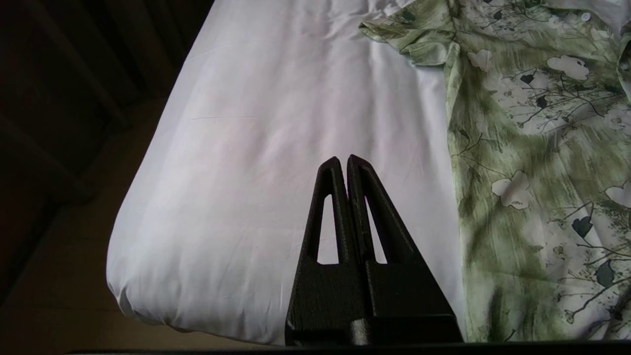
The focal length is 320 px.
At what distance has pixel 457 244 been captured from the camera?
30.6cm

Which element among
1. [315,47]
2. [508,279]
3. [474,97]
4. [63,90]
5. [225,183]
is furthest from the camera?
[63,90]

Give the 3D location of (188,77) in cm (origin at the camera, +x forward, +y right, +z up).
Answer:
(44.6, -17.5, 15.0)

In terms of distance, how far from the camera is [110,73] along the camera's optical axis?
128.6cm

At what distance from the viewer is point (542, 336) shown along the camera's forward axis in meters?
0.28

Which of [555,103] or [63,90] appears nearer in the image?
[555,103]

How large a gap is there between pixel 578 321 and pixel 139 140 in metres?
1.50

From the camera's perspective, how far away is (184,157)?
36.5 centimetres

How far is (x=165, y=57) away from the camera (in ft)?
4.74

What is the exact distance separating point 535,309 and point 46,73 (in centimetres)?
136.6

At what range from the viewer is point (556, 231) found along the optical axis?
308 millimetres

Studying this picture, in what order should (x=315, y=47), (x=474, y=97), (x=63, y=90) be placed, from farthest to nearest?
(x=63, y=90) > (x=315, y=47) > (x=474, y=97)

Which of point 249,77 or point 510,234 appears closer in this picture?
point 510,234

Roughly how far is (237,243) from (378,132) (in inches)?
8.13

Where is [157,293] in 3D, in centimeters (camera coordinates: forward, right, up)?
(30.9, -15.1, -10.4)

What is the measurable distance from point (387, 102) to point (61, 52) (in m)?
1.12

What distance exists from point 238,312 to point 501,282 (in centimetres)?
24.1

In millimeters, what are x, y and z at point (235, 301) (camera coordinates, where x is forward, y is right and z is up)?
(301, -74, -110)

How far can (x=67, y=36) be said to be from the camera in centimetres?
107.7

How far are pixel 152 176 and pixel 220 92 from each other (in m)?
0.15

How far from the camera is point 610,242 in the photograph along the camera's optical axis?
29.9 centimetres

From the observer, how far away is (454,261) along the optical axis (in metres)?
0.30

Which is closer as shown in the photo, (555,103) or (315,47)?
(555,103)
